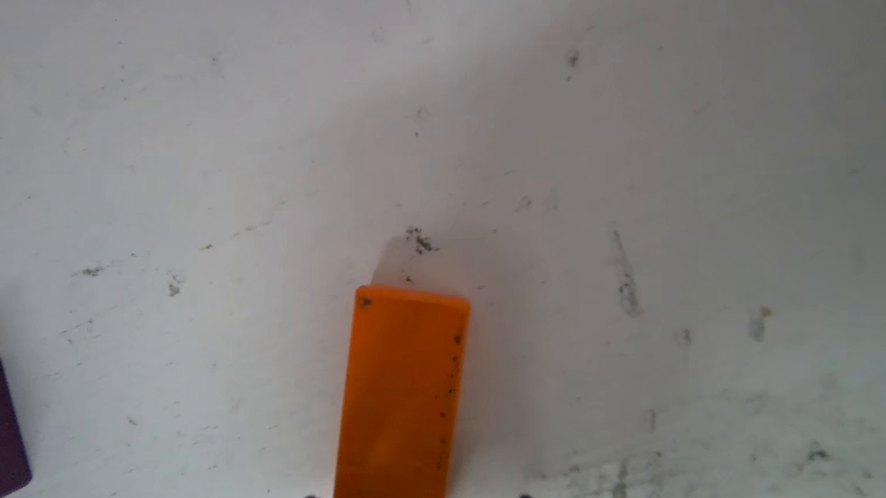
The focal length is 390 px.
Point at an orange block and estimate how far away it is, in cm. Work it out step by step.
Pixel: (406, 326)
Edge pixels: (337, 462), (447, 476)
Size in pixels = √((447 - 337)² + (476 - 462)²) = 111 px
Physical size ≈ 2.9 cm
Distance = focal length × physical size / size in pixels = 390 × 2.9 / 111 = 10.2 cm
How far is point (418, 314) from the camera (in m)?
0.096
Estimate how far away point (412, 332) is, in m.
0.097
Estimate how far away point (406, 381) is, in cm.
9.8
